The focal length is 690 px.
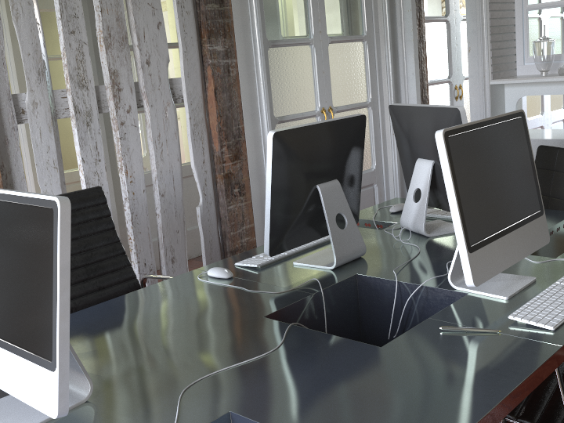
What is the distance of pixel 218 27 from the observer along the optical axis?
3.37m

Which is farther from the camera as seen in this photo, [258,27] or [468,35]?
[468,35]

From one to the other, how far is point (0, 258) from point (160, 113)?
185cm

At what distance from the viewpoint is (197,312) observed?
2.03 m

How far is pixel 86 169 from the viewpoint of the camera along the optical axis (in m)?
2.96

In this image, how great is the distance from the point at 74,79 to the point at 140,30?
1.34 ft

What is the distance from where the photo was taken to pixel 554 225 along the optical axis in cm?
258

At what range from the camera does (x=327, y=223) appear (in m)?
2.29

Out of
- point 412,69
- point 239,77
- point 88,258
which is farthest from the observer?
point 412,69

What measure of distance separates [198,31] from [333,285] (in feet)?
5.65

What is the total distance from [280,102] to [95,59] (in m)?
1.46

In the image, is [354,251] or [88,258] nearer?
[354,251]

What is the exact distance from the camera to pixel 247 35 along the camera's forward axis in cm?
351

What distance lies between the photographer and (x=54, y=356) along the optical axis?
1.31 meters

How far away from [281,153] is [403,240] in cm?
67

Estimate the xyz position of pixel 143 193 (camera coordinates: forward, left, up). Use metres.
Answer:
(3.18, 0.63, 0.08)

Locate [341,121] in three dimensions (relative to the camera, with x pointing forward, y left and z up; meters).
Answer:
(2.36, -0.21, 0.31)

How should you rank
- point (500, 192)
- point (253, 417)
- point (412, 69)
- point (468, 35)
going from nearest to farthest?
1. point (253, 417)
2. point (500, 192)
3. point (468, 35)
4. point (412, 69)

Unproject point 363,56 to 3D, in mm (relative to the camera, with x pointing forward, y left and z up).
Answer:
(4315, -513, 974)

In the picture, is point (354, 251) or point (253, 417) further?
point (354, 251)

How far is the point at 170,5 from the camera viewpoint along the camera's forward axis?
20.4 feet

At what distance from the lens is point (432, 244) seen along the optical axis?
2.49 metres

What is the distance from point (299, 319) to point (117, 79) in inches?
60.5
